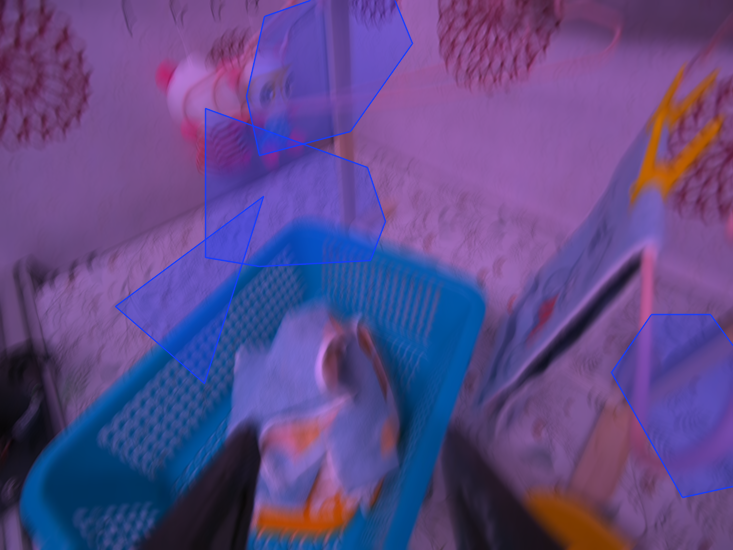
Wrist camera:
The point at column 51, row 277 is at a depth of 52 cm.
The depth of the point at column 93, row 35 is 45 cm.
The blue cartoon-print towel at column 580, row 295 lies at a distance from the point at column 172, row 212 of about 74 cm.
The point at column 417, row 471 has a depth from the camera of 23 cm.
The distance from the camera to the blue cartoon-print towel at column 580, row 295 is 20 cm.
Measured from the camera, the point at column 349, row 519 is 28 cm away.
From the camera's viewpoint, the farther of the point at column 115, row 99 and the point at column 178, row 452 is the point at column 115, row 99.
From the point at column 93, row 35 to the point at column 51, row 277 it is 39 cm.
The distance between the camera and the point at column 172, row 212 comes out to 66 cm.
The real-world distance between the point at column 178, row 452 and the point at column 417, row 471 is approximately 25 cm.
